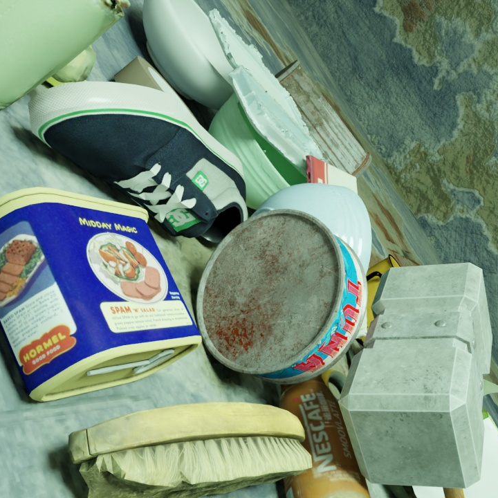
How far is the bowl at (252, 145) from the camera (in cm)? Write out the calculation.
Endpoints: (231, 95), (281, 189)
Actual size ≈ 12.4 cm
Size in the image = √((281 − 231)² + (189 − 95)²) = 106 px
Focal length ≈ 630 px
Distance from the camera = focal length × actual size / size in the image = 630 × 12.4 / 106 = 73.7 cm
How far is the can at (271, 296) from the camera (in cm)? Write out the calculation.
Endpoints: (283, 209), (283, 384)
Actual size ≈ 13.7 cm
Size in the image = 384 − 209 = 175 px
Distance from the camera = focal length × actual size / size in the image = 630 × 13.7 / 175 = 49.3 cm
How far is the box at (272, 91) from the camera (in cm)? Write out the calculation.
Endpoints: (212, 9), (320, 158)
Actual size ≈ 22.0 cm
Size in the image = √((320 − 212)² + (158 − 9)²) = 184 px
Distance from the camera = focal length × actual size / size in the image = 630 × 22.0 / 184 = 75.3 cm
